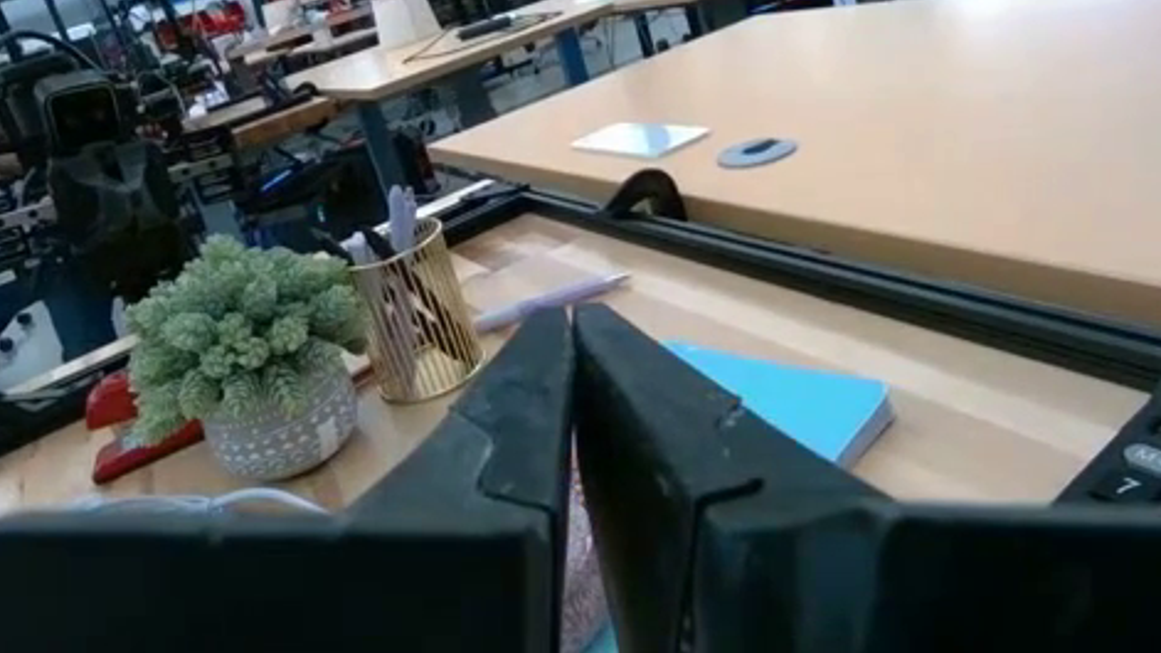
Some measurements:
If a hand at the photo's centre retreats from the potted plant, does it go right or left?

right

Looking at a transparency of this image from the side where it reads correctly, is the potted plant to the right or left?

left

